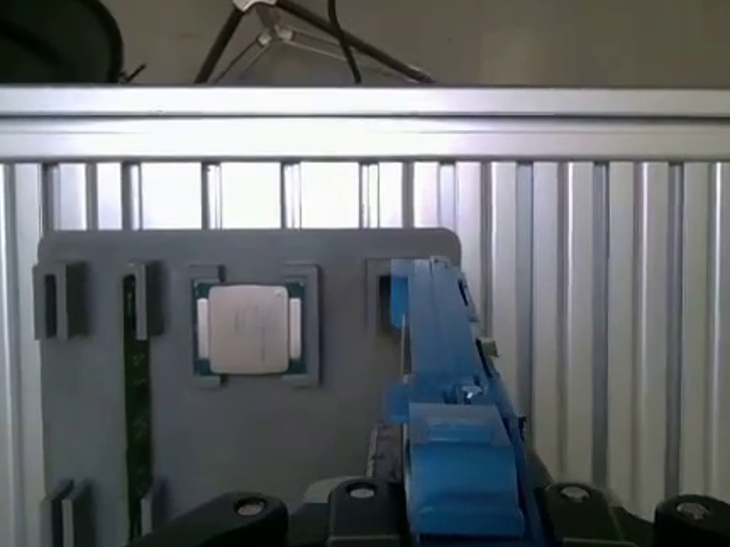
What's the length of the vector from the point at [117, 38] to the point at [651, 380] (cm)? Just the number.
100.2

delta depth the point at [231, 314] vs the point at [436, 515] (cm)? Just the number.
20.9

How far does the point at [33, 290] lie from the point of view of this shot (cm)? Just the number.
33.6

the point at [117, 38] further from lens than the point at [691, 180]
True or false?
true

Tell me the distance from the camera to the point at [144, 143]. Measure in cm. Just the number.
33.5

